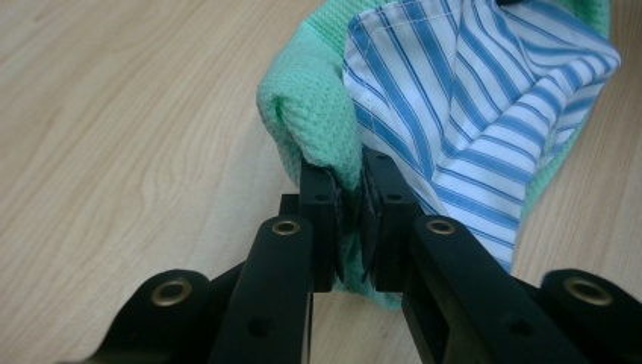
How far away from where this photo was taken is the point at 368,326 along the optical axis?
0.438 ft

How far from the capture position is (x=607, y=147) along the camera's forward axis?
0.524ft

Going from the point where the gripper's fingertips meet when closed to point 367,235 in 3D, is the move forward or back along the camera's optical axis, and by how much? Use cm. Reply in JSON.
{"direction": "back", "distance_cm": 2.2}

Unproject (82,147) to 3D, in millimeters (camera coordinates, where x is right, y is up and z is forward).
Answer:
(-125, 18, 170)

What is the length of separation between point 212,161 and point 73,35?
0.130 m

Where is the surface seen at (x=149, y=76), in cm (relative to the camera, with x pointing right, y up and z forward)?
(-9.8, 6.0, 18.6)

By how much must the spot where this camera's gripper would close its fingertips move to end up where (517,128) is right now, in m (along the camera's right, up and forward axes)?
(0.060, 0.021, 0.005)

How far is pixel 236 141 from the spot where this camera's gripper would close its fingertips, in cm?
8.1

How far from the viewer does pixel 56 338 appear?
13.7cm

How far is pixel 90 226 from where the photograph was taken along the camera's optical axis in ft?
0.506

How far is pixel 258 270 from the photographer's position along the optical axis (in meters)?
0.062

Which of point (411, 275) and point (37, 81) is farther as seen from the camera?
point (37, 81)

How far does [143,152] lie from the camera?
0.168 meters

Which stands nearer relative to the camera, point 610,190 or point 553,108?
point 553,108

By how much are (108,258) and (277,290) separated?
128 millimetres

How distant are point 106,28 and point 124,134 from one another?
0.080 m

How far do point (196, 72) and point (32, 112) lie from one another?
9.1 centimetres

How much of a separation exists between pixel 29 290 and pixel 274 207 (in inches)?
4.48

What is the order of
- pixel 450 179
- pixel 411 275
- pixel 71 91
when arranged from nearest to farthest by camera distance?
pixel 411 275
pixel 450 179
pixel 71 91

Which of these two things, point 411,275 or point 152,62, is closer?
point 411,275

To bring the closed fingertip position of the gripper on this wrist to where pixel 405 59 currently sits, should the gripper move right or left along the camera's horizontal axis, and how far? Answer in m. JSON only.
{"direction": "right", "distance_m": 0.019}

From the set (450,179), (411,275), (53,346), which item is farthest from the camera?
(53,346)

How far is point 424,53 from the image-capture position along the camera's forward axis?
113 millimetres

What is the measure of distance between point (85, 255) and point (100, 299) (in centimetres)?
2.2

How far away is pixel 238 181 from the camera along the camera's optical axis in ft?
0.524

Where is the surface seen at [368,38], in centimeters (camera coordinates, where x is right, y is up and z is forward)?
(1.7, 5.1, 11.8)

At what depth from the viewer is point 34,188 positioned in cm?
16.3
